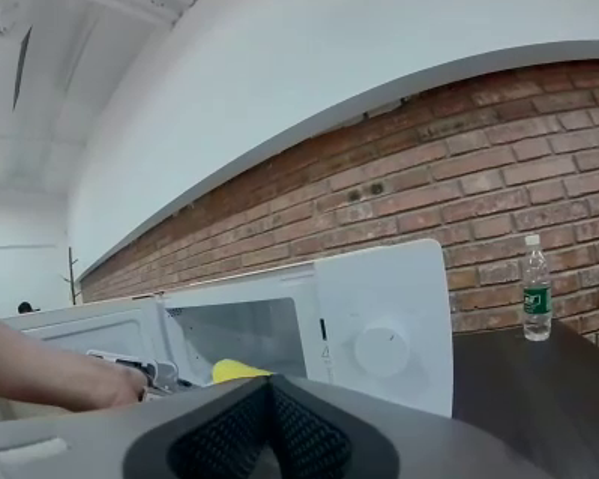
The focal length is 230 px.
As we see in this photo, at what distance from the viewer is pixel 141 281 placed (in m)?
1.35

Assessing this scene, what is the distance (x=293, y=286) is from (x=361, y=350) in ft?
0.32

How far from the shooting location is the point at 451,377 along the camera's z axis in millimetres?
129

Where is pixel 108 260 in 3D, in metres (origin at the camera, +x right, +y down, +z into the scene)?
(-1.853, 0.164, 1.766)

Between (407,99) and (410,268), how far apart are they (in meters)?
0.67

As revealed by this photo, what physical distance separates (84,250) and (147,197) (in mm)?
1837

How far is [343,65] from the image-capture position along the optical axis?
1.857 feet

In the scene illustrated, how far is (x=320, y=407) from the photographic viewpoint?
0.07m

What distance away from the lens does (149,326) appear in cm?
32.6

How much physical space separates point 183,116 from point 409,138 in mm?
936

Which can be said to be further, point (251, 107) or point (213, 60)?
point (213, 60)

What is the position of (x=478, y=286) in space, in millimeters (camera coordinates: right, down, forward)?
(467, 108, 510)

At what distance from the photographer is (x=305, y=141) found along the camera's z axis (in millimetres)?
757

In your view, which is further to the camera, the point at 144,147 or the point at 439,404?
the point at 144,147

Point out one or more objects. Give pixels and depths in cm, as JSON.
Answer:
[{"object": "corn", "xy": [236, 371], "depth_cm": 31.8}, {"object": "microwave", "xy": [380, 332], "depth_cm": 14.3}]

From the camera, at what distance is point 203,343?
0.42m

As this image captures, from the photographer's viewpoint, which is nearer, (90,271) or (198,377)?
(198,377)

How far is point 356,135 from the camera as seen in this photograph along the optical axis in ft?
2.21
